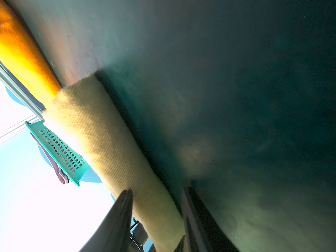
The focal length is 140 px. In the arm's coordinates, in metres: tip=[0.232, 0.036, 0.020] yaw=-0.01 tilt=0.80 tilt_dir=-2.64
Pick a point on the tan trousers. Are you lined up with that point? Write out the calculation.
Tan trousers: at (109, 142)
Going straight down, the gripper lands at: (176, 182)
Gap right in the image ~ -0.046 m
Gap up in the image ~ 0.025 m
Image right, in the arm's axes = (cos(yaw), sin(yaw)) = (cos(-0.01), sin(-0.01)) = (1.000, -0.010)
Image up, in the arm's axes = (-sin(yaw), cos(yaw)) = (0.010, 1.000)
Move = gap right * image right + gap up * image up = -0.046 * (1.000, -0.010) + 0.025 * (0.010, 1.000) = (-0.046, 0.025) m
New position = tip + move = (0.232, 0.036) + (-0.046, 0.025) = (0.186, 0.061) m
Distance to move = sqrt((-0.046)**2 + 0.025**2) = 0.052 m
Lined up (within 0.02 m)? 0.052 >= 0.02, so no
